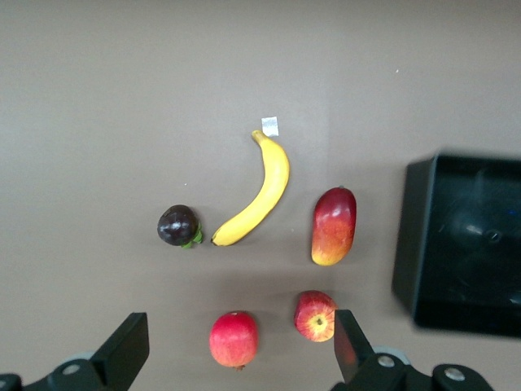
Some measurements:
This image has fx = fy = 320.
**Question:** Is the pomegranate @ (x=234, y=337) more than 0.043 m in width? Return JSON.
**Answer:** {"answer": true}

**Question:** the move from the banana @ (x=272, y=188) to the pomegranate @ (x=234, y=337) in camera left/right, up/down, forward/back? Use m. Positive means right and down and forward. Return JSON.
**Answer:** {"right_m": -0.057, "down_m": 0.221, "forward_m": -0.006}

